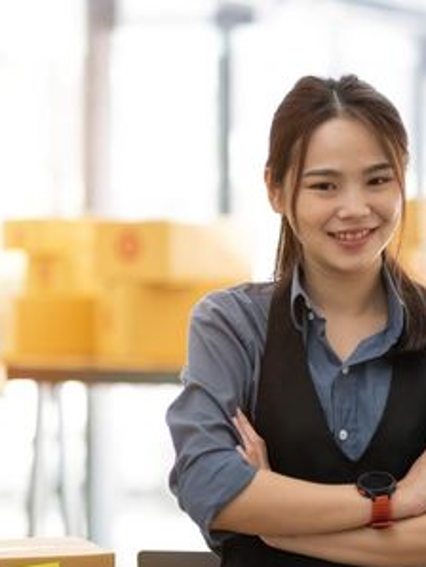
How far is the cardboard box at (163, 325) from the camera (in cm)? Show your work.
Opposite edges: (108, 286), (223, 286)
Physical span ≈ 36.3 cm
Span in pixels = 223 - 108 = 115 px
Focal length ≈ 1750 px
Depth = focal length · physical span / span in pixels = 1750 · 36.3 / 115 = 552.4 cm
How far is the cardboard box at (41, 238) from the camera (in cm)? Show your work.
Opposite edges: (1, 234), (93, 236)
Physical span ≈ 31.4 cm
Span in pixels = √((93 - 1)² + (236 - 234)²) = 92 px
Depth = focal length · physical span / span in pixels = 1750 · 31.4 / 92 = 597.3 cm
